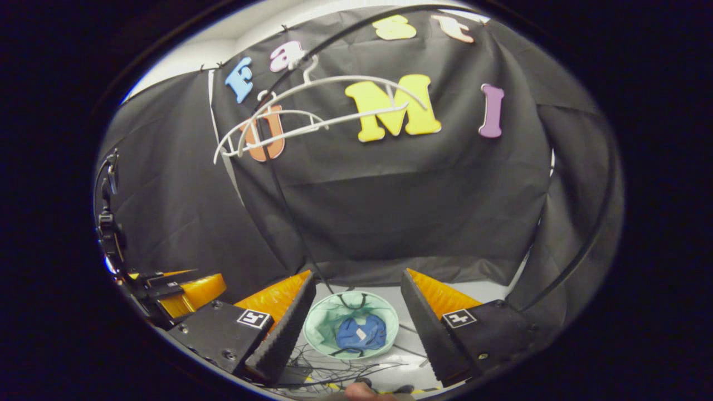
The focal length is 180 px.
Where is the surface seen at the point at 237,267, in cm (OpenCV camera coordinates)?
(-78.7, 46.4, 89.2)

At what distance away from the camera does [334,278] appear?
1.249 m

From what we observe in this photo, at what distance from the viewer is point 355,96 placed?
23.81 inches

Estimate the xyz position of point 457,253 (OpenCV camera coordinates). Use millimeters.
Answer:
(667, 374, 1022)

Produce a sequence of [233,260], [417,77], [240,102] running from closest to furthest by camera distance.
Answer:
[417,77] < [240,102] < [233,260]

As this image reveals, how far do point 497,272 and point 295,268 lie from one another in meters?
1.387

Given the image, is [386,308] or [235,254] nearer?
[386,308]

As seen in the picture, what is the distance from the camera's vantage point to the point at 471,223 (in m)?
0.880

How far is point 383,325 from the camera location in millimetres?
635

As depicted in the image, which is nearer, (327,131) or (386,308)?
(386,308)

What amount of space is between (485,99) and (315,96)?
0.759 metres

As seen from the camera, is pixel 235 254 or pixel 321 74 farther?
pixel 235 254

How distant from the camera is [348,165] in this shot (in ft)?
2.569

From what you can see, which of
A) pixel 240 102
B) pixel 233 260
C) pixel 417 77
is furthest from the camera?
pixel 233 260

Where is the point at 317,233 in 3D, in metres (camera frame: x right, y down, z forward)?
(-0.244, 0.197, 1.040)

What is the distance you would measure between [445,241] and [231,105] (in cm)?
157.1

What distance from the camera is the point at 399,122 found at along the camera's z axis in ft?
2.088

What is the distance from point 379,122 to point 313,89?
0.343 meters

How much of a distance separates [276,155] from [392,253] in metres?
0.937

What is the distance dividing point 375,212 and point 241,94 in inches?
41.41

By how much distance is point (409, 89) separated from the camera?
1.813 ft

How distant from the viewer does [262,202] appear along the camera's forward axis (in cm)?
96.4

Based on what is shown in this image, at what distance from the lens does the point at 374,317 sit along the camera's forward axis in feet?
2.266
